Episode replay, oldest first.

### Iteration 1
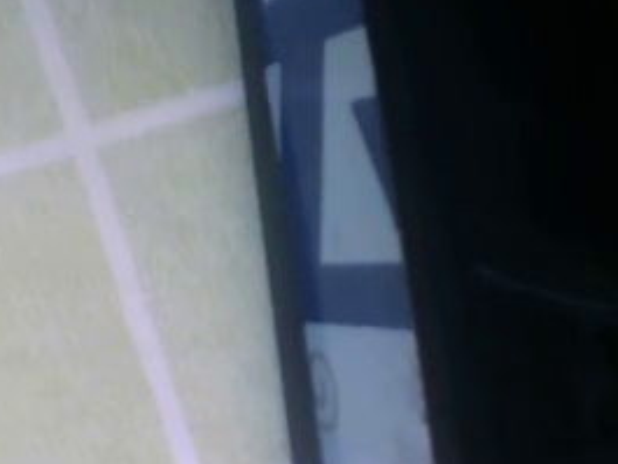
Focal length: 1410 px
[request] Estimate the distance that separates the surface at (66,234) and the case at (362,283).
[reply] Looks like 39 mm.
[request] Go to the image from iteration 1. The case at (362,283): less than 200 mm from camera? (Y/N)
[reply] Y

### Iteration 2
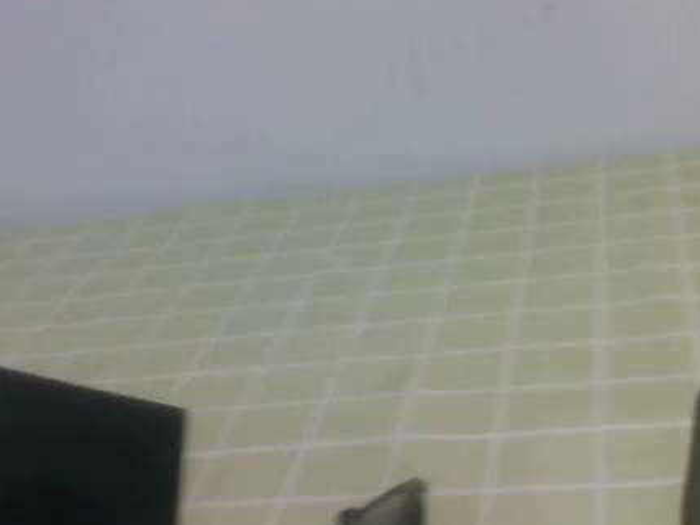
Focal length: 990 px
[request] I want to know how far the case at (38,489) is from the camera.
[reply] The case at (38,489) sits about 401 mm away.
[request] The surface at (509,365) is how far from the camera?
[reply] Maybe 530 mm.
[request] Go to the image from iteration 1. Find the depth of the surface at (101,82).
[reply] 175 mm or so.
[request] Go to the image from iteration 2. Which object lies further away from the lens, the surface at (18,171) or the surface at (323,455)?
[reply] Looks like the surface at (18,171).
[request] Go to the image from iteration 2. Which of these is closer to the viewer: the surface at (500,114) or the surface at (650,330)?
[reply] That's the surface at (650,330).
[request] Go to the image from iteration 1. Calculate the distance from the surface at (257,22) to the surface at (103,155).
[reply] Roughly 26 mm in a straight line.
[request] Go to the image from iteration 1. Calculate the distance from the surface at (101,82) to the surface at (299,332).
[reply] approx 40 mm
